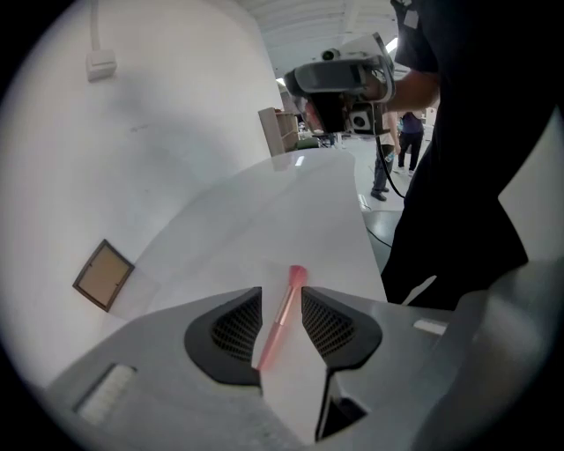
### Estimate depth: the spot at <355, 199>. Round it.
about 0.25 m

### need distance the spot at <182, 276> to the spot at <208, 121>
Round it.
about 0.68 m

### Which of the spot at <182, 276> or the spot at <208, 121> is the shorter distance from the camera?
the spot at <182, 276>

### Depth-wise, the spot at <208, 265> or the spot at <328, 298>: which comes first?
the spot at <328, 298>

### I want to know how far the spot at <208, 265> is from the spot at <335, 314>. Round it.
about 0.22 m

